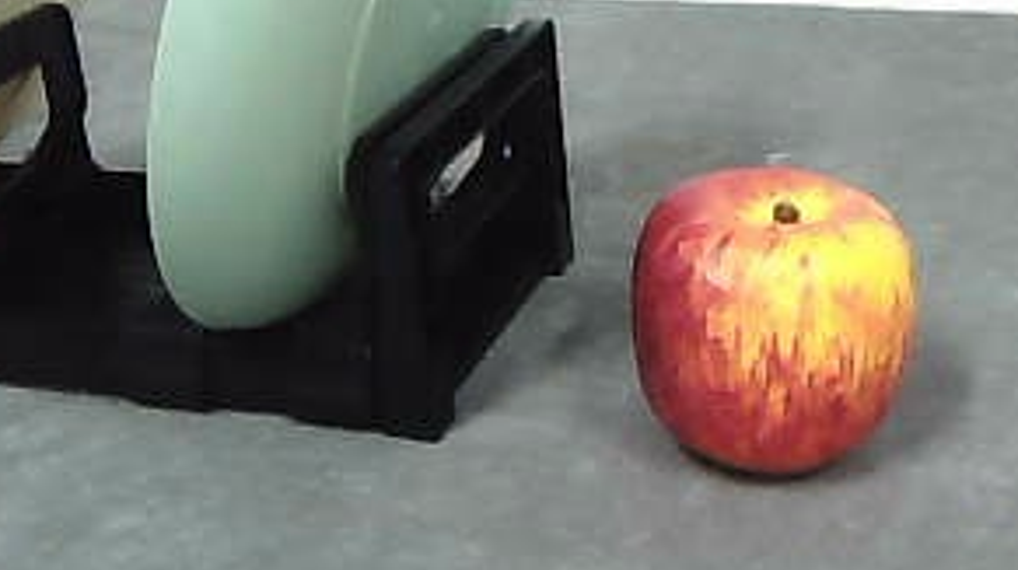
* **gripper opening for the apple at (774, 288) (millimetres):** 67
